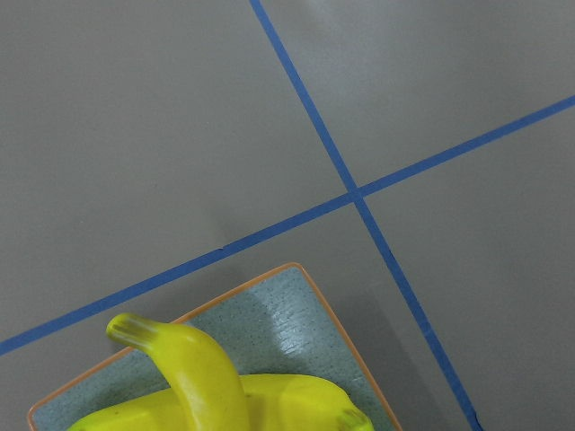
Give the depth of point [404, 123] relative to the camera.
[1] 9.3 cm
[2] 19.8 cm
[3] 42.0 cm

[3] 42.0 cm

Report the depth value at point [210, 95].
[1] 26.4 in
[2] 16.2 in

[2] 16.2 in

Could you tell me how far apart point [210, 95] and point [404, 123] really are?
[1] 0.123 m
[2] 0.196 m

[2] 0.196 m

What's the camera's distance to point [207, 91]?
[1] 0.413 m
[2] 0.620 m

[1] 0.413 m

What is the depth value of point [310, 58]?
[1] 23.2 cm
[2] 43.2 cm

[2] 43.2 cm

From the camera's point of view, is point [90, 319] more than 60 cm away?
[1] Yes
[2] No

[2] No

